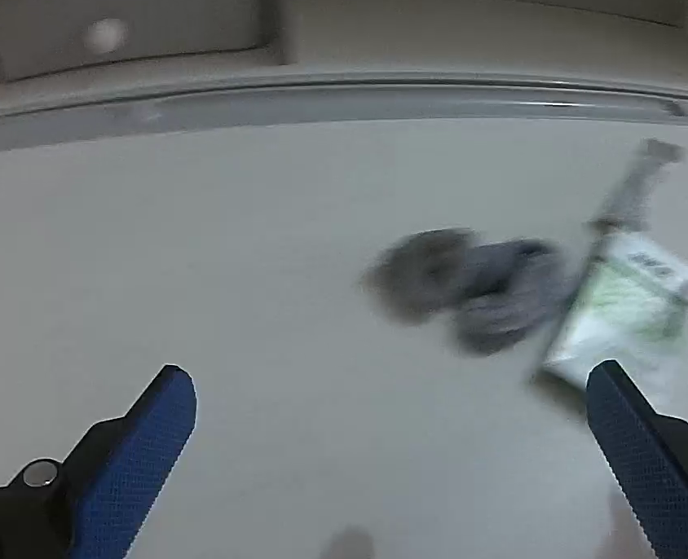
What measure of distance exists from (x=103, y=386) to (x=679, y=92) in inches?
19.21

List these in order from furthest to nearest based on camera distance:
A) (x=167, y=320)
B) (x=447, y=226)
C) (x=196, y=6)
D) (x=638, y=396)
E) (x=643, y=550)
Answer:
(x=196, y=6), (x=447, y=226), (x=167, y=320), (x=643, y=550), (x=638, y=396)

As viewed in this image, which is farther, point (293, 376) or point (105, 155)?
point (105, 155)

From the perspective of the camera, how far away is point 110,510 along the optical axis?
0.072 meters

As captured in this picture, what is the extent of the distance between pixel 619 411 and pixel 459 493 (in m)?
0.102

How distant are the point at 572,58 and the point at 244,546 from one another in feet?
1.402

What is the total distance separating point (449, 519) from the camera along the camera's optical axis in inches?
6.71

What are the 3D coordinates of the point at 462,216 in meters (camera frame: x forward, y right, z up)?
(0.258, 0.063, 0.033)

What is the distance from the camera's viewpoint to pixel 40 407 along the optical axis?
186 millimetres

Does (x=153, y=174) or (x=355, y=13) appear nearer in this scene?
(x=153, y=174)

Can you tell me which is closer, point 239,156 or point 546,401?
point 546,401

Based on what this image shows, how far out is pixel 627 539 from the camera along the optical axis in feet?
0.527

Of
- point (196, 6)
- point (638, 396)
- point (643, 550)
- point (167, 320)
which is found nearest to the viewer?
point (638, 396)

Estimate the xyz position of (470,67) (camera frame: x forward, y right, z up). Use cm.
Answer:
(34.3, 9.4, 15.9)

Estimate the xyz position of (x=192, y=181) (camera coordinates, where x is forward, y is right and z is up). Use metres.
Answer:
(0.266, -0.085, 0.053)

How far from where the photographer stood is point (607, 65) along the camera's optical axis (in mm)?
371

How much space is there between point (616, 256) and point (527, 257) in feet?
0.269

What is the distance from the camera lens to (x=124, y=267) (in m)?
0.231

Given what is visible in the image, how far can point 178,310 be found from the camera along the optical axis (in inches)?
8.63

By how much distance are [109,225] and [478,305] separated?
7.49 inches

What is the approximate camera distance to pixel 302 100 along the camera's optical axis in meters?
0.313

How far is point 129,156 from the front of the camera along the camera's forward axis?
0.278 meters

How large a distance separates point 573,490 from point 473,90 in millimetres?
270
